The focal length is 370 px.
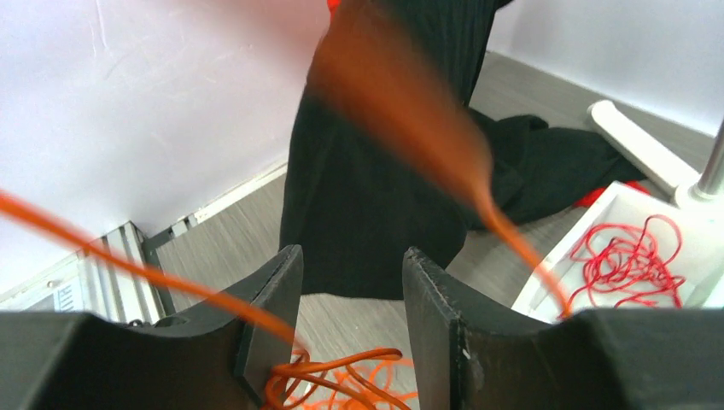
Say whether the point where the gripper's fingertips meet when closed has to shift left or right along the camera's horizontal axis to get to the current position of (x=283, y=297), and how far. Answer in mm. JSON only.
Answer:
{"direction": "left", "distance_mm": 19}

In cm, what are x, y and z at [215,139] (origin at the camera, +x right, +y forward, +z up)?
(-23.5, 61.1, 11.6)

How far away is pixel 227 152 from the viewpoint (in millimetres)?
637

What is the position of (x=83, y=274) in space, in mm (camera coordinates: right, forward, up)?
(-413, 551, -98)

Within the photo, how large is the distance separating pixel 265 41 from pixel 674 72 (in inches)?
23.00

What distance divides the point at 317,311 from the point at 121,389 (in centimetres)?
41.4

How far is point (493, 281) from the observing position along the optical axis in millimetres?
420

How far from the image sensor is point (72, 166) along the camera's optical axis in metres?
0.52

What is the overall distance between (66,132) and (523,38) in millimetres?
740

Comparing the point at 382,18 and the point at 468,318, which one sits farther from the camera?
the point at 382,18

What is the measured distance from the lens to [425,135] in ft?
0.86

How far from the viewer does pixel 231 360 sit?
2.66 inches

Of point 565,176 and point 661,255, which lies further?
point 565,176

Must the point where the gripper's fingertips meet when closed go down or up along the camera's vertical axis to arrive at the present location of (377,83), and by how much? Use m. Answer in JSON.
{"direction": "up", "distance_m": 0.090}

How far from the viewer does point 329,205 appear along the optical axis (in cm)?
24.7

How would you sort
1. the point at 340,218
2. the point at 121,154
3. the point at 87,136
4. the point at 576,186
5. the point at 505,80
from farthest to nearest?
the point at 505,80
the point at 121,154
the point at 87,136
the point at 576,186
the point at 340,218

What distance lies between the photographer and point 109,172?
1.797ft

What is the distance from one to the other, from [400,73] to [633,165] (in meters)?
0.41

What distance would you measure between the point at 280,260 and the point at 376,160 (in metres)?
0.13

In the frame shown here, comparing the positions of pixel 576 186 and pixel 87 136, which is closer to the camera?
pixel 576 186

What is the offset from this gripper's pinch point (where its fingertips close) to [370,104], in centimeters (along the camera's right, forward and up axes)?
(1.1, 6.6, 7.9)

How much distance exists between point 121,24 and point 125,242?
31.9 cm

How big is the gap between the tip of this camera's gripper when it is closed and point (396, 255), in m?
0.16

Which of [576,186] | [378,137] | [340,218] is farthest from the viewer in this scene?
[576,186]

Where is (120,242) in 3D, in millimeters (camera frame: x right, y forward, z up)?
(-376, 582, -52)

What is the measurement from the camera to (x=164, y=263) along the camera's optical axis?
54.0 centimetres

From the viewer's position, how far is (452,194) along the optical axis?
0.30m
